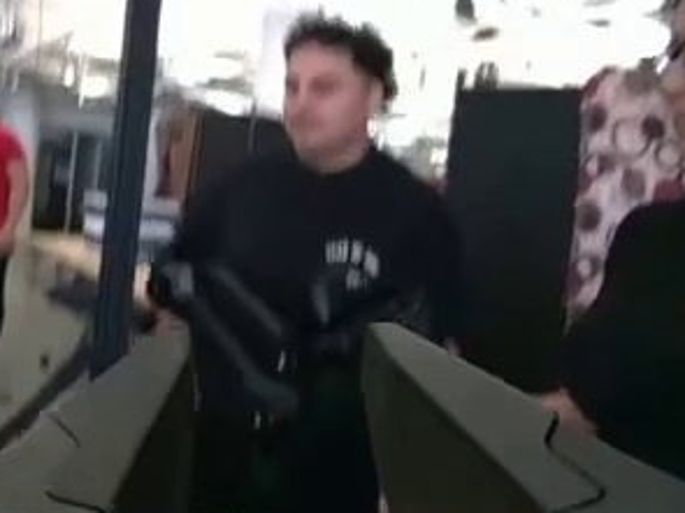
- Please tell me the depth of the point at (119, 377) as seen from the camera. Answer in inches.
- 3.3 inches.
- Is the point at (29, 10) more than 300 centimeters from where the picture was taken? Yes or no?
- Yes.
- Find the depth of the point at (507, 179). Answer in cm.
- 269.0 centimeters.
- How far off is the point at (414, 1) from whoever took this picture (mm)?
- 4745 millimeters.
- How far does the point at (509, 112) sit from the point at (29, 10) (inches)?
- 124.9 inches.
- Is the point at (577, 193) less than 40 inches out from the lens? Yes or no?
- No.
